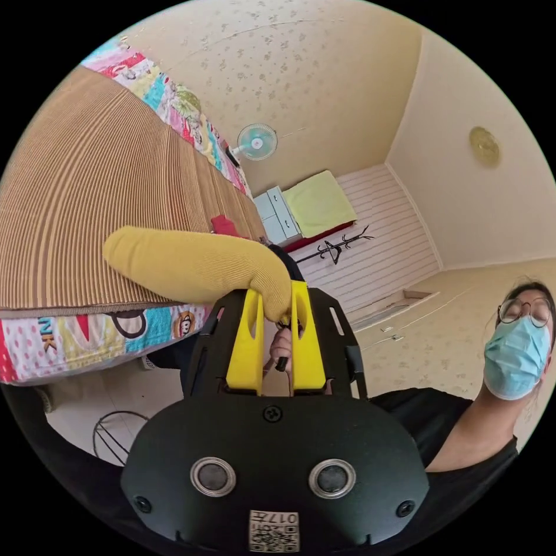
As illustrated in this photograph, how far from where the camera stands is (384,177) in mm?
2465

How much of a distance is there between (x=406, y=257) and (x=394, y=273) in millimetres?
379

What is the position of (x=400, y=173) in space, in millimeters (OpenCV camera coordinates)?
(2282, -1991, 2232)

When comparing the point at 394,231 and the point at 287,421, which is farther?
the point at 394,231

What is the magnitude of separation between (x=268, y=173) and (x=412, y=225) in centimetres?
264.8

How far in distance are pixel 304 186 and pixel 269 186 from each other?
55.3 centimetres

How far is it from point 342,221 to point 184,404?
2.597 meters

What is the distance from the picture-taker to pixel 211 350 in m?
0.071

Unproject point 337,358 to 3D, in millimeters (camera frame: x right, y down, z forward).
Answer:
(28, 37, 69)

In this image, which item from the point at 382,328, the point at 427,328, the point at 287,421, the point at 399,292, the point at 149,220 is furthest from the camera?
the point at 399,292

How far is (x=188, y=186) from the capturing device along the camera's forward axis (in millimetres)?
524

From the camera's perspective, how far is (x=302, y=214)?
2.404 metres

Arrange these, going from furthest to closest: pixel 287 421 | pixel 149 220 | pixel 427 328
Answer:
pixel 427 328
pixel 149 220
pixel 287 421

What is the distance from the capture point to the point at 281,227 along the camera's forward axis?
2.320m

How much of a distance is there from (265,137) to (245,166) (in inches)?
25.40

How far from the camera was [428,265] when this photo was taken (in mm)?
2248

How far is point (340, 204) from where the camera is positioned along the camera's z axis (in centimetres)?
227.8

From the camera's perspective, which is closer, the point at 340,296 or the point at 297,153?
the point at 297,153

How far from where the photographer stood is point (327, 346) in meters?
0.075

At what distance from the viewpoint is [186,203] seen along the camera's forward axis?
483 mm

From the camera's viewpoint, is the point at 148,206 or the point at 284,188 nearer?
the point at 148,206

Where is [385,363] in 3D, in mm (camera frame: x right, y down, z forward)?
(728, 573, 888)

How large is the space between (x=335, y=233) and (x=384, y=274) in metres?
1.084
